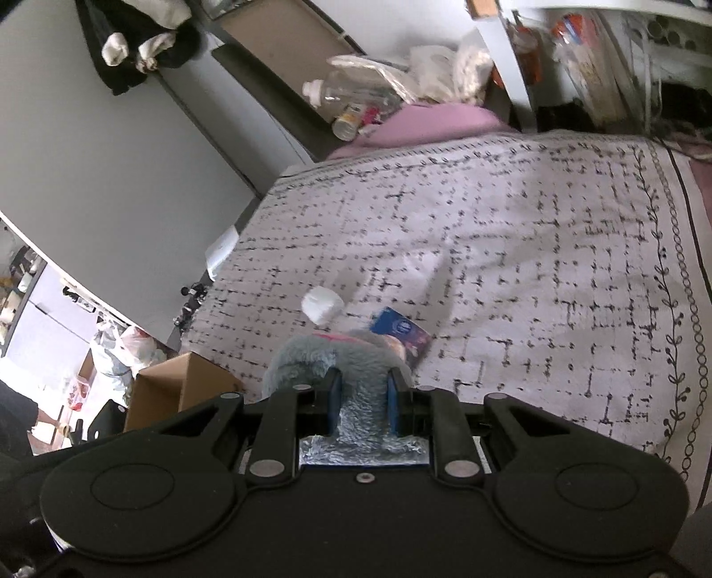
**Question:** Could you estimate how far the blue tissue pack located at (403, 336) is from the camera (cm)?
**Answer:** Close to 30.5 cm.

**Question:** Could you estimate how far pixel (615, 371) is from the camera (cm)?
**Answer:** Close to 21.5 cm.

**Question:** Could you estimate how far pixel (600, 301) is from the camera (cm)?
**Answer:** Close to 25.5 cm.

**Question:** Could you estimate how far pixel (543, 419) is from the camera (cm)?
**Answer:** Close to 7.1 cm.

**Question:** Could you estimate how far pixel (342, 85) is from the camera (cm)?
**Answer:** Close to 65.5 cm.

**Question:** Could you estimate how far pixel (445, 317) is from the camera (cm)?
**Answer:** Close to 33.1 cm.

